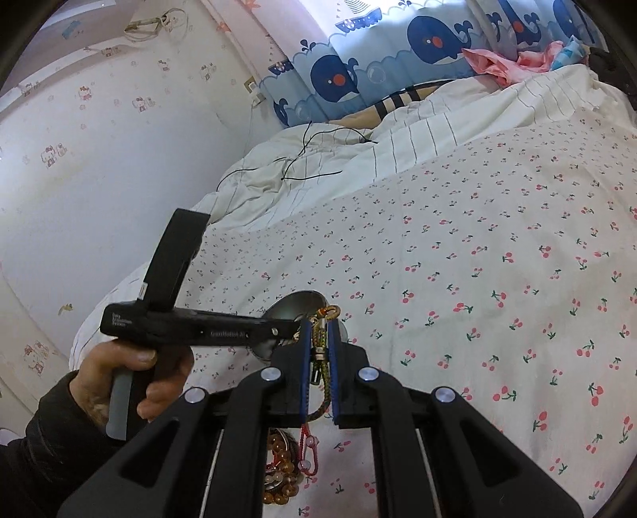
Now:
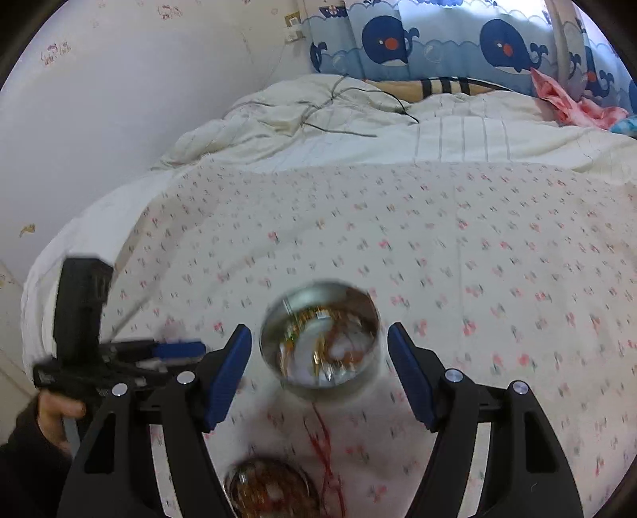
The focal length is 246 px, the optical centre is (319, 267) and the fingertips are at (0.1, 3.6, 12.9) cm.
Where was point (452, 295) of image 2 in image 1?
[395, 277]
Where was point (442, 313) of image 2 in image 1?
[387, 293]
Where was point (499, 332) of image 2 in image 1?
[435, 292]
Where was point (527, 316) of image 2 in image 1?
[463, 270]
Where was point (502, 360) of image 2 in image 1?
[437, 313]
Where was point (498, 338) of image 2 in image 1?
[434, 297]
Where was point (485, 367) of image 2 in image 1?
[420, 323]
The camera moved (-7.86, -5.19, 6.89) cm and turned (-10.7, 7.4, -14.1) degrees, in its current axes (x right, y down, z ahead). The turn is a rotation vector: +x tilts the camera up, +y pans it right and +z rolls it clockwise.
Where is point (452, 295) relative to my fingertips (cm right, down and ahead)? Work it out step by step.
Same point in image 1: (395, 277)
Lens distortion: too large to triangulate
Estimated depth ≈ 21.8 cm
Right of the camera ≈ 13.2 cm
Down from the camera ≈ 2.7 cm
Offset = (right, down, depth) - fingertips = (13.2, 2.7, 21.8) - (0.1, 3.6, 12.9) = (13.1, -0.9, 8.9) cm
Is that point where the fingertips would close? no
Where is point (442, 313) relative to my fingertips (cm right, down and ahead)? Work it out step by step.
Same point in image 1: (387, 293)
Lens distortion: too large to triangulate
Estimated depth ≈ 20.8 cm
Right of the camera ≈ 11.6 cm
Down from the camera ≈ 4.3 cm
Offset = (right, down, depth) - fingertips = (11.6, 4.3, 20.8) - (0.1, 3.6, 12.9) = (11.5, 0.7, 7.9) cm
Is that point where the fingertips would close? no
